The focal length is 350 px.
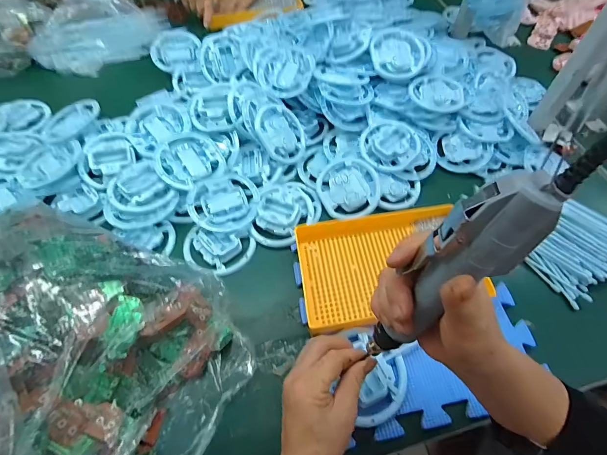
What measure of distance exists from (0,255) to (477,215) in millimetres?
481

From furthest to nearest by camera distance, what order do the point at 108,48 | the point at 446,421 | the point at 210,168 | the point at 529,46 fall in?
the point at 529,46, the point at 108,48, the point at 210,168, the point at 446,421

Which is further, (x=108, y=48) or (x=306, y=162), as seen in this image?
(x=108, y=48)

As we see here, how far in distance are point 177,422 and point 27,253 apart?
0.827ft

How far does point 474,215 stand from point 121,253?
40.4 cm

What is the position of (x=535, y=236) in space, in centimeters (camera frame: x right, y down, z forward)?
(13.2, 0.5, 18.6)

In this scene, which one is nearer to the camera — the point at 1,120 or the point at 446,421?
the point at 446,421

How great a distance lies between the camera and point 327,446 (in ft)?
0.984

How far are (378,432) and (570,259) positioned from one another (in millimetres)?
384

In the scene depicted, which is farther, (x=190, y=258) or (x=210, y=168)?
(x=210, y=168)

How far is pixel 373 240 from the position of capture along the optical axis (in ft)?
1.683

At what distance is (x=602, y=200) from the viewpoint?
59.9 cm

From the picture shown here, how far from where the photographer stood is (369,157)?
1.936 ft

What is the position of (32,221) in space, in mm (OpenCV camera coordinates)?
(-347, -9, 478)

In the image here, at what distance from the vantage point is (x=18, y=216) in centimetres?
48.7

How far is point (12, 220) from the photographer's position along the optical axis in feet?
1.571

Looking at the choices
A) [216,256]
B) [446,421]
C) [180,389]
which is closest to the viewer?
[446,421]

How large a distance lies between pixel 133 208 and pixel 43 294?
18.6 cm

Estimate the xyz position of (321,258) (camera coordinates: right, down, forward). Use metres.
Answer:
(0.027, 0.045, 0.503)

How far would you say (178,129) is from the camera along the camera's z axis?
0.616m

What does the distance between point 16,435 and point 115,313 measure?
12.7 cm

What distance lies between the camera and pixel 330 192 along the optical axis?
0.570m

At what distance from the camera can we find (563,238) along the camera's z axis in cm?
51.1
